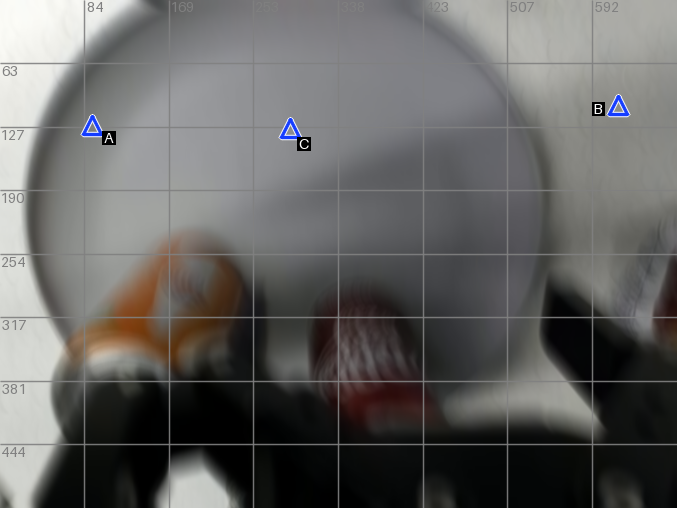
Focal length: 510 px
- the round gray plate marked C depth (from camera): 25.5 centimetres
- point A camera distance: 24.5 centimetres
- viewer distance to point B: 26.5 centimetres
